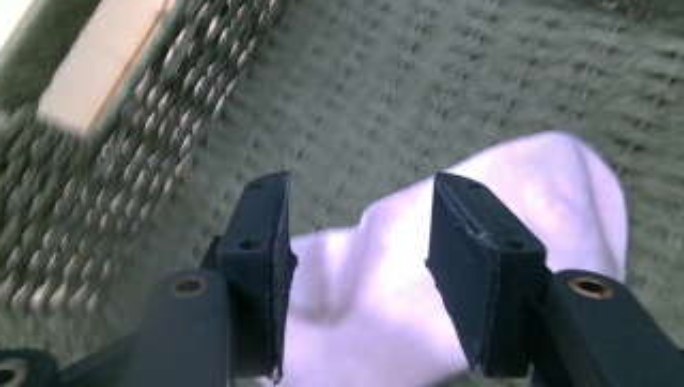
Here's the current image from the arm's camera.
(1) is pixel 484,152 closer than 90 mm to the camera
Solution: No
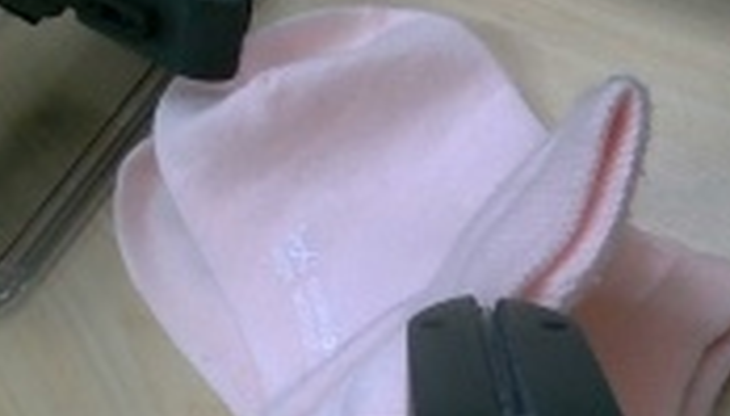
(2) is pixel 299,174 closer than 97 mm to the camera
Solution: No
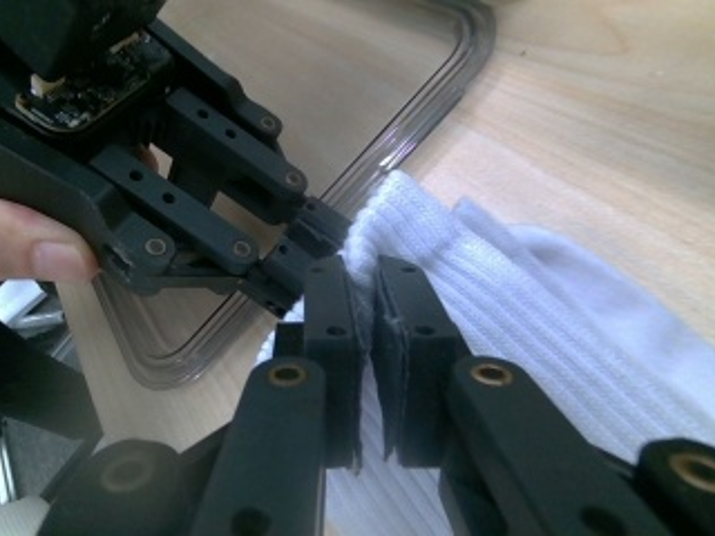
(3) is pixel 70,179 closer than 60 mm to the camera
Solution: No
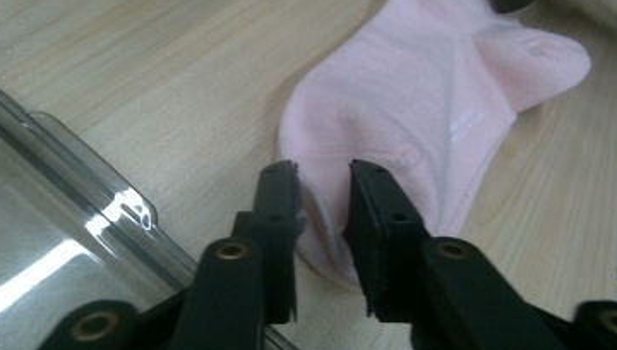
(4) is pixel 47,126 closer than 220 mm to the camera
Solution: Yes
